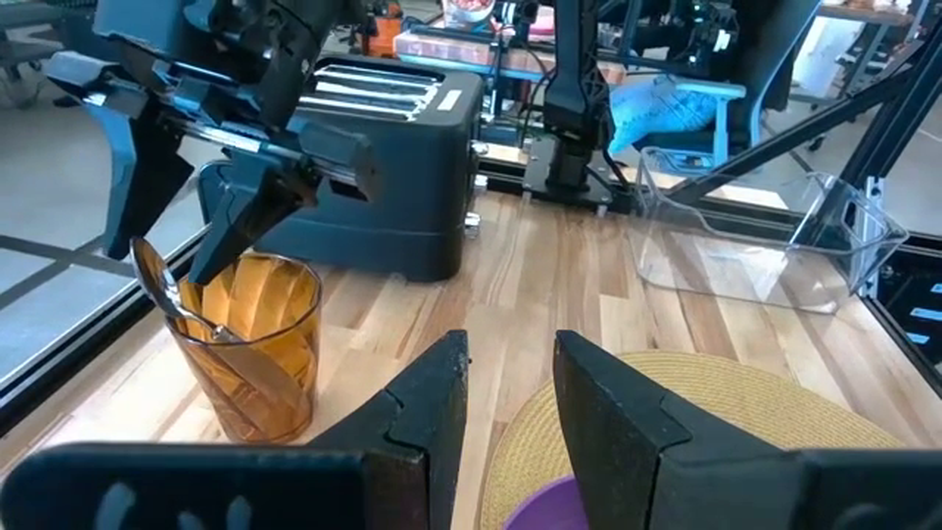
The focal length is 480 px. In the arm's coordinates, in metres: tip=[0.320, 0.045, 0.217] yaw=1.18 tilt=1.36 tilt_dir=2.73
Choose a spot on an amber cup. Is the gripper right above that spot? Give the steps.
Amber cup: pixel (253, 342)
Where the gripper would land: below the image
Offset right in the image ≈ -0.125 m
Offset up in the image ≈ 0.124 m
Image right, in the arm's axes = (cos(yaw), sin(yaw)) = (cos(1.18), sin(1.18)) = (0.381, 0.925)
Image up, in the arm's axes = (-sin(yaw), cos(yaw)) = (-0.925, 0.381)
Move = offset right × image right + offset up × image up = -0.125 × (0.381, 0.925) + 0.124 × (-0.925, 0.381) = (-0.162, -0.068) m
New position = tip + move = (0.320, 0.045) + (-0.162, -0.068) = (0.158, -0.023) m
Length of the move = √((-0.162)² + (-0.068)²) = 0.176 m
Lined up (within 0.02 m)? 0.176 ≥ 0.02, so no
